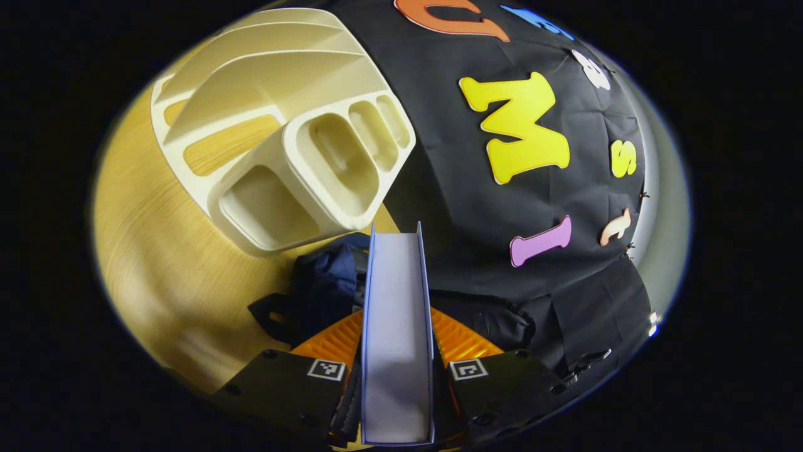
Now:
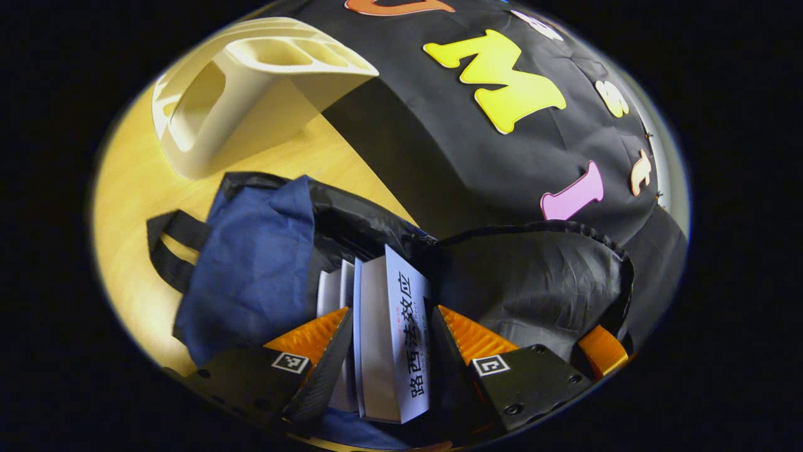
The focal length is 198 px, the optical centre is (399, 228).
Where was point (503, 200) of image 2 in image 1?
[480, 237]
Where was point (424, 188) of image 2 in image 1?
[418, 216]
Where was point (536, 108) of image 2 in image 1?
[538, 165]
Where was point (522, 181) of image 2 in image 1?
[500, 225]
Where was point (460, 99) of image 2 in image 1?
[473, 146]
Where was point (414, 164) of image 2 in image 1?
[414, 197]
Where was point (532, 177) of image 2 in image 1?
[510, 223]
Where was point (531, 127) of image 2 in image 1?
[525, 180]
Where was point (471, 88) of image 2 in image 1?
[487, 136]
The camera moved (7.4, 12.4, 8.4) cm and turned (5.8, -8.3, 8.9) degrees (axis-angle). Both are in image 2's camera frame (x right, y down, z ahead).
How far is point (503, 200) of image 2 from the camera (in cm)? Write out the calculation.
Same point in image 1: (480, 237)
Lens distortion: too large to triangulate
Depth by eye: about 46.2 cm
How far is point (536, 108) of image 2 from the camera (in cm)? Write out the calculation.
Same point in image 1: (538, 165)
Lens distortion: too large to triangulate
Depth by eye: about 33.0 cm
